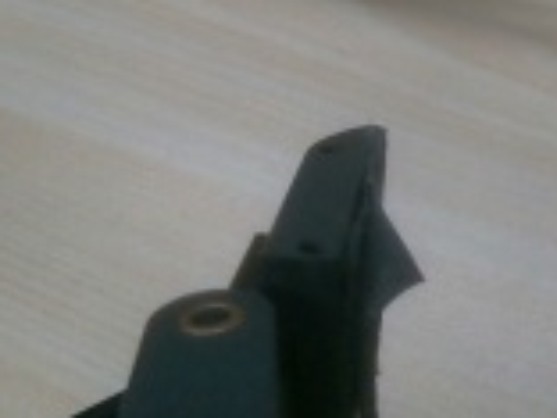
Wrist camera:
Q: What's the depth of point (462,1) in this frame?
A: about 19.3 centimetres
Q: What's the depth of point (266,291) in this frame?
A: about 7.8 centimetres
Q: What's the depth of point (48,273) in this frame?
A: about 20.1 centimetres
